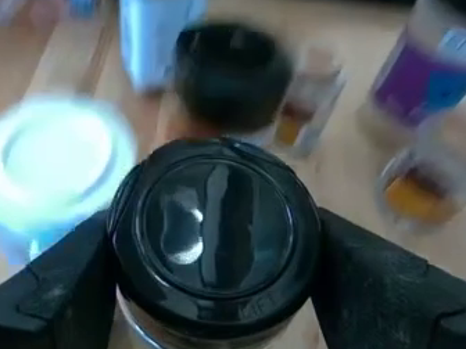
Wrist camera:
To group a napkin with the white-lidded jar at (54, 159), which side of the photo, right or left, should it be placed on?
left
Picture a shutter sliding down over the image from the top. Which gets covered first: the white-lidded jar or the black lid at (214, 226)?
the white-lidded jar
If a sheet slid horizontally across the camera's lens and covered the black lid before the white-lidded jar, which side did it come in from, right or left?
right
